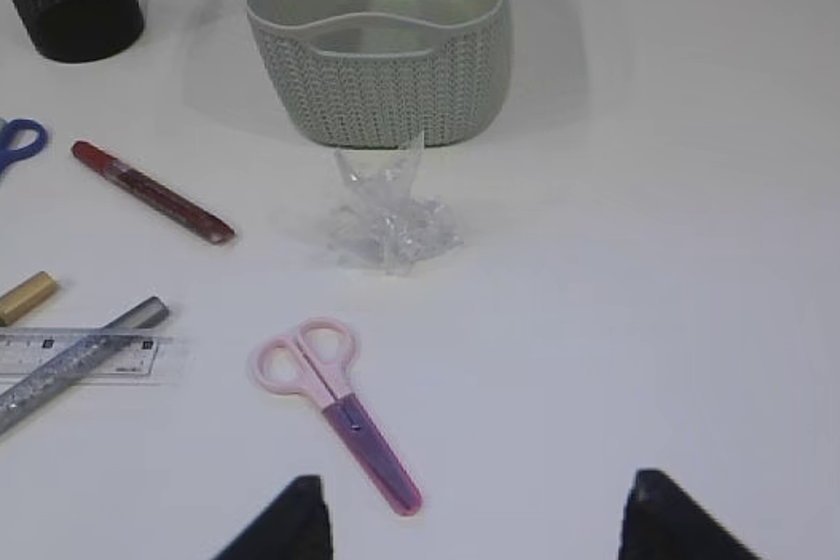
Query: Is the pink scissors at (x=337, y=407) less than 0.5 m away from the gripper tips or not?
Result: Yes
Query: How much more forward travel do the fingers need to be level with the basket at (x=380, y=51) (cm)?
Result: 36
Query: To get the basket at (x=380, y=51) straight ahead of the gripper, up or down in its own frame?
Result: up
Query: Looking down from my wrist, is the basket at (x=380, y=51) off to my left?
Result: Yes
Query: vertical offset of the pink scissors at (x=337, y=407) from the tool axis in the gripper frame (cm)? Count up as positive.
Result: -12
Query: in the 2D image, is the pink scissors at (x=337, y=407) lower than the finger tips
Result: No
